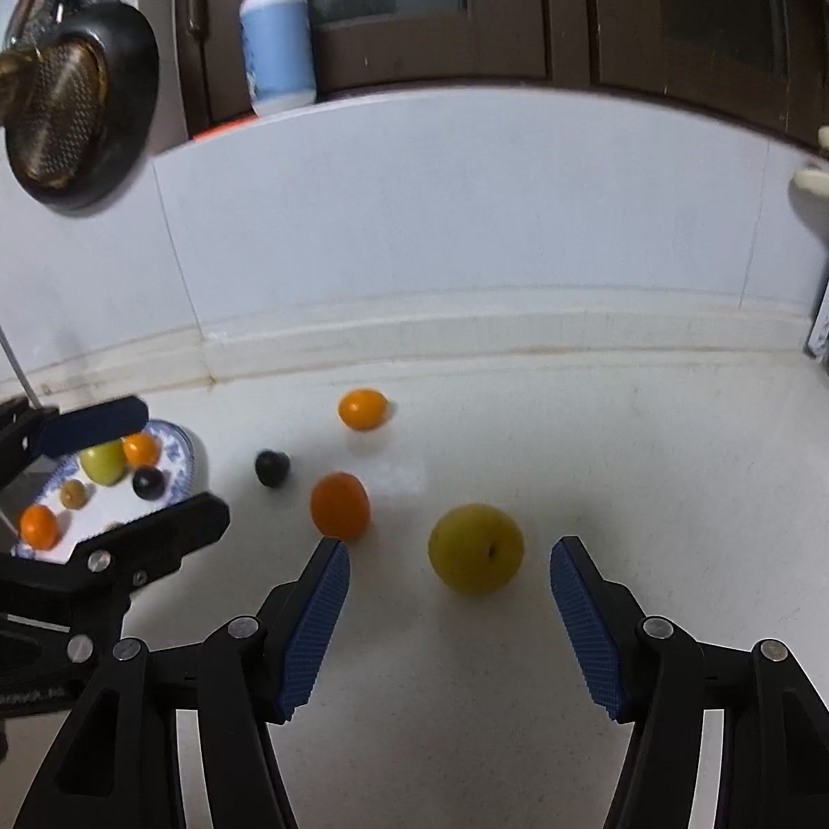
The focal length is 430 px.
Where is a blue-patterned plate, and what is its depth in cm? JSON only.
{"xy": [108, 505], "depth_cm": 27.1}
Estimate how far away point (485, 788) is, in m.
0.139
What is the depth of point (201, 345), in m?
0.379
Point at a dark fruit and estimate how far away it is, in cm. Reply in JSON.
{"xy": [273, 465], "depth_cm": 27.5}
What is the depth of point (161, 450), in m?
0.311
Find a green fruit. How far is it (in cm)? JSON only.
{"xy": [476, 548], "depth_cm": 19.5}
